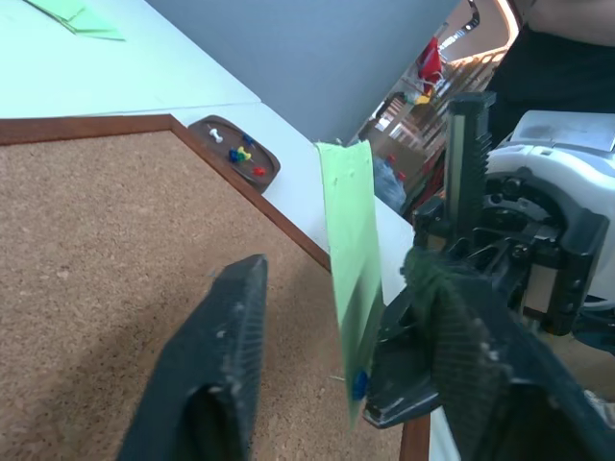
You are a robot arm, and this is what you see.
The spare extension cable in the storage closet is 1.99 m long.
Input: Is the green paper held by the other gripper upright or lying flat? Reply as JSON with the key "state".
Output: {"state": "upright"}
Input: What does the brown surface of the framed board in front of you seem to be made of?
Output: It seems to be made of cork.
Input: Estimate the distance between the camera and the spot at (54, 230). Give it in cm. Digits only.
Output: 17.1
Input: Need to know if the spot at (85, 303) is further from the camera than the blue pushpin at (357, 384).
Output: Yes
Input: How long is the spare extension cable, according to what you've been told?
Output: 1.99 m
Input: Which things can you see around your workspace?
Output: I can see a framed corkboard, green pieces of paper, a small dark tray of colourful pushpins, a white tabletop and another robot arm with a black gripper.
